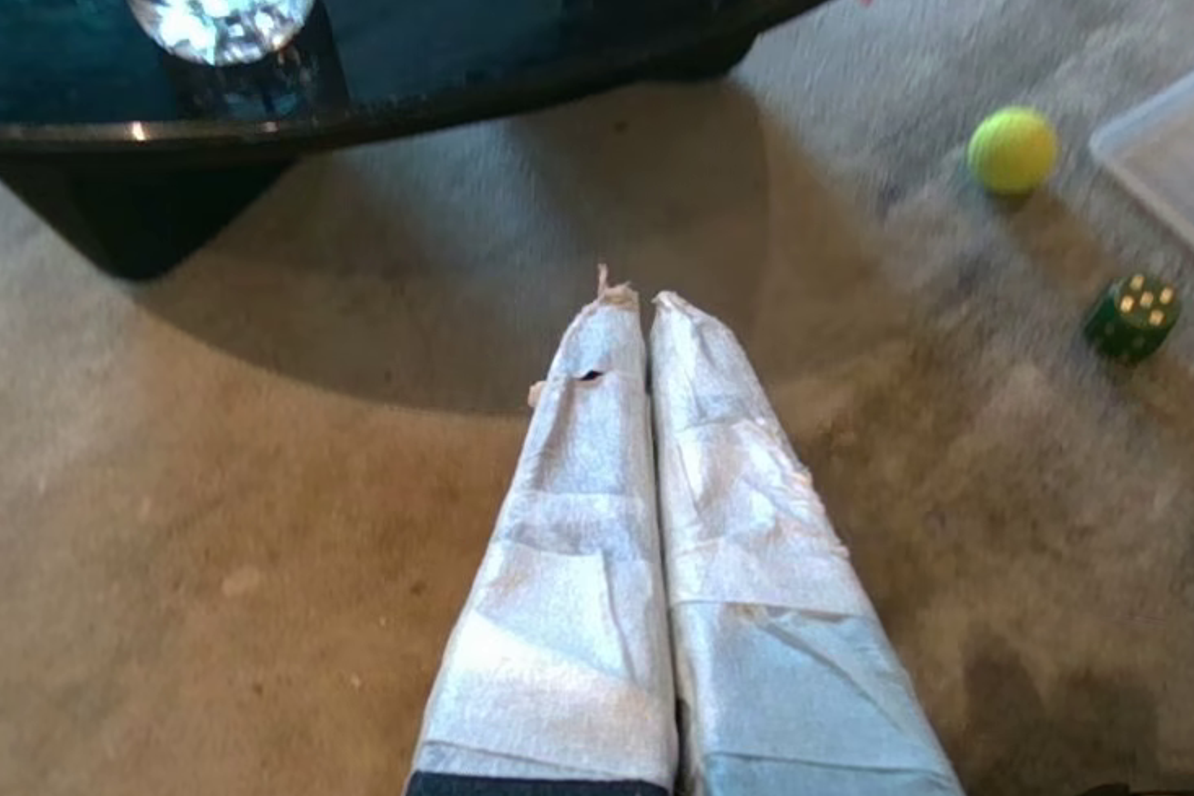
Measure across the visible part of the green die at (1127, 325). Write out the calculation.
Physical span ≈ 6.8 cm
Opposite edges: (1106, 356), (1160, 279)
Apparent span = √((1160 - 1106)² + (356 - 279)²) = 94 px
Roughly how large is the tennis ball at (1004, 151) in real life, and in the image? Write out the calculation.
Physical span ≈ 6.8 cm
Opposite edges: (968, 151), (1056, 151)
Apparent span = 1056 - 968 = 88 px
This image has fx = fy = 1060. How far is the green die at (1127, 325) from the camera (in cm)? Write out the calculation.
Distance from the camera = focal length × physical span / apparent span = 1060 × 6.8 / 94 = 76.7 cm
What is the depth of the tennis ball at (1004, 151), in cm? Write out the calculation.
Distance from the camera = focal length × physical span / apparent span = 1060 × 6.8 / 88 = 81.9 cm
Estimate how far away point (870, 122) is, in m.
0.93
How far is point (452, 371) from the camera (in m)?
0.82
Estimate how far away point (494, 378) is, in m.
0.81
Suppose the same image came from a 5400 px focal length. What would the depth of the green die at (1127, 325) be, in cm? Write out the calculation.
Distance from the camera = focal length × physical span / apparent span = 5400 × 6.8 / 94 = 390.6 cm
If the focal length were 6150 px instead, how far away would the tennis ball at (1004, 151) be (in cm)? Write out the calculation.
Distance from the camera = focal length × physical span / apparent span = 6150 × 6.8 / 88 = 475.2 cm
